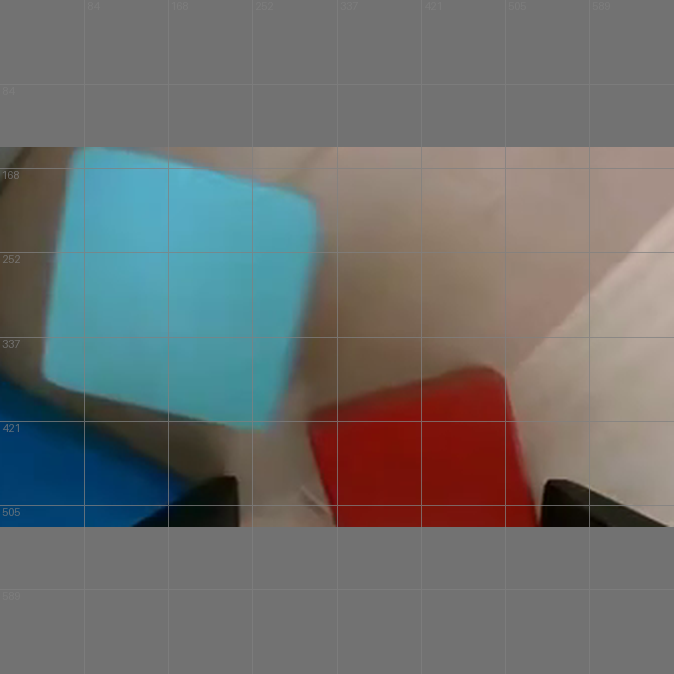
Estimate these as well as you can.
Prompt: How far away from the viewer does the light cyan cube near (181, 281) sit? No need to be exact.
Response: 3 in, roughly.

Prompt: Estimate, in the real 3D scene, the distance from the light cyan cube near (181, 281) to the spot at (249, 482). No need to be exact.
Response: 2 in

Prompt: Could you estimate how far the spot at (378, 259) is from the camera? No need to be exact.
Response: 4 in.

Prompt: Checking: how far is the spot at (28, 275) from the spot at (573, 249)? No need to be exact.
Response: Roughly 4 in.

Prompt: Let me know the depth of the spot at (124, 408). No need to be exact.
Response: That's 4 in.

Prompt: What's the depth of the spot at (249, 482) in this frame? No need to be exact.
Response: Around 4 in.

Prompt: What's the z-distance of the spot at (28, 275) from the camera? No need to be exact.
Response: 4 in or so.

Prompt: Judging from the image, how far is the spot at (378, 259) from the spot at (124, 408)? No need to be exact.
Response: About 2 in.

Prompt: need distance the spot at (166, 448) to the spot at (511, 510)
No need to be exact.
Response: I get 2 in.

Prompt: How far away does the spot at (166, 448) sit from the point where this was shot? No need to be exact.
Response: Estimated at 4 in.

